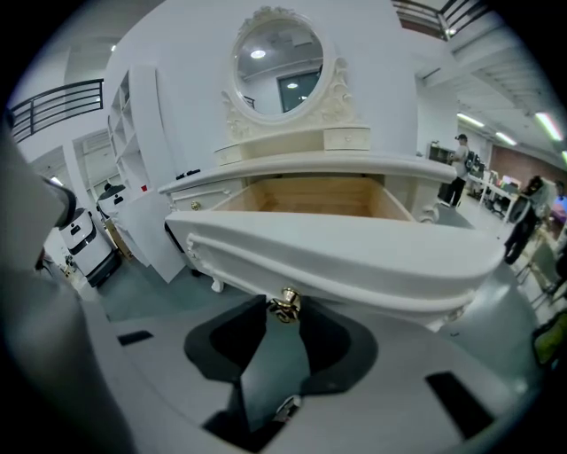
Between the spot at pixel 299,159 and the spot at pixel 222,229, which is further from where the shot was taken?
spot at pixel 299,159
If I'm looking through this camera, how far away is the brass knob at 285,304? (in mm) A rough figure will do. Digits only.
99
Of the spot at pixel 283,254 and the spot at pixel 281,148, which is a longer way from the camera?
spot at pixel 281,148
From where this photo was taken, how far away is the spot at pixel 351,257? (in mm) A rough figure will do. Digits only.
72
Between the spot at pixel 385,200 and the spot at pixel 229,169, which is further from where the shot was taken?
spot at pixel 229,169
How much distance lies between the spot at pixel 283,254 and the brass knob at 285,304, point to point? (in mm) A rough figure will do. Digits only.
42
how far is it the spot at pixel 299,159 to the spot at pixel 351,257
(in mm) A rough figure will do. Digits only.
218
